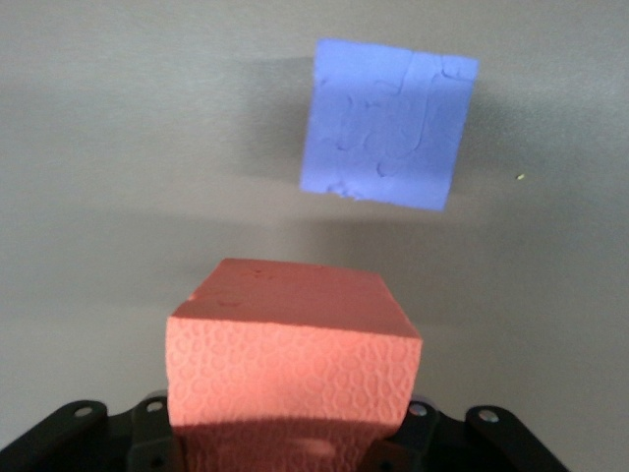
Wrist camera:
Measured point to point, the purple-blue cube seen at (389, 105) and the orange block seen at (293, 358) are 0.10 m apart.
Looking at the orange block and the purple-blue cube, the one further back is the purple-blue cube.
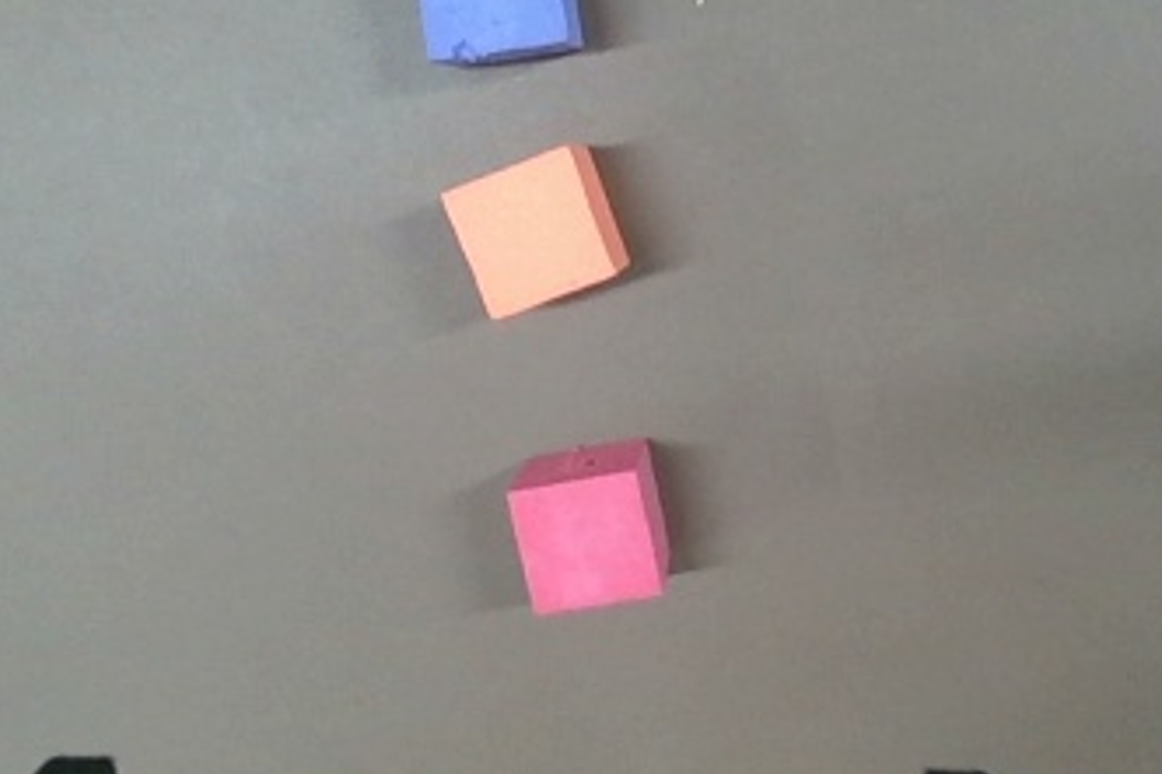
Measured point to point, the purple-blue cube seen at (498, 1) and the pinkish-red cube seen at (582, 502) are 0.22 m apart.
